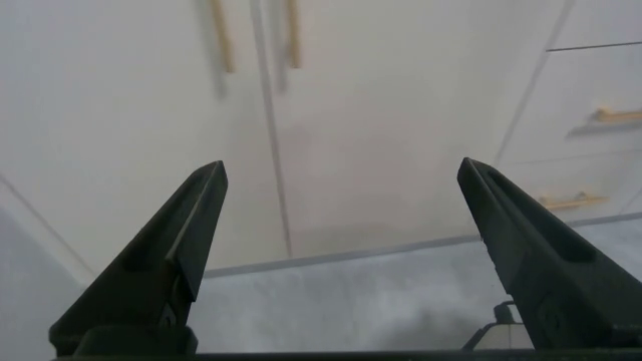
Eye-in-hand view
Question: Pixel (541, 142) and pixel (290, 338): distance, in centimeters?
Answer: It comes to 64.4 centimeters.

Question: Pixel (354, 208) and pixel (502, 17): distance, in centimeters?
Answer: It comes to 38.6 centimeters.

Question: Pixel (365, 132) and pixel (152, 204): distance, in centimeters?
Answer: It comes to 38.7 centimeters.

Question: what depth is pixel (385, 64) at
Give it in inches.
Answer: Its depth is about 17.7 inches.

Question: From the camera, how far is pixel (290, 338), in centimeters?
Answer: Somewhere near 72.7 centimeters.

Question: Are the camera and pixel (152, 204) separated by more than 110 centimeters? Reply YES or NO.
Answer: NO

